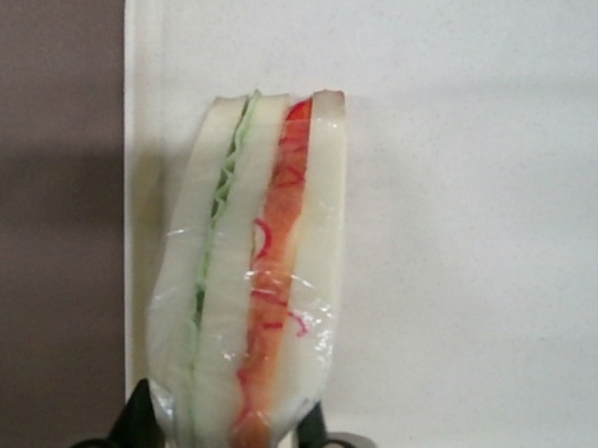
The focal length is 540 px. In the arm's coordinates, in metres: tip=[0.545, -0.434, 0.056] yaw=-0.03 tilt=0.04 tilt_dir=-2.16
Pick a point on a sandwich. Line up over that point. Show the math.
Sandwich: pixel (249, 311)
Where the gripper would land: (229, 405)
Gap right in the picture ≈ 0.008 m
Gap up in the picture ≈ 0.040 m
Picture right, in the arm's axes = (cos(yaw), sin(yaw)) = (cos(-0.03), sin(-0.03)) = (1.000, -0.030)
Picture up, in the arm's axes = (-sin(yaw), cos(yaw)) = (0.030, 1.000)
Move = gap right × picture right + gap up × picture up = 0.008 × (1.000, -0.030) + 0.040 × (0.030, 1.000) = (0.009, 0.040) m
Target = tip + move = (0.545, -0.434) + (0.009, 0.040) = (0.554, -0.394) m
Distance to move = √(0.009² + 0.040²) = 0.041 m
Lined up before the move (within 0.02 m)? 0.041 ≥ 0.02, so no
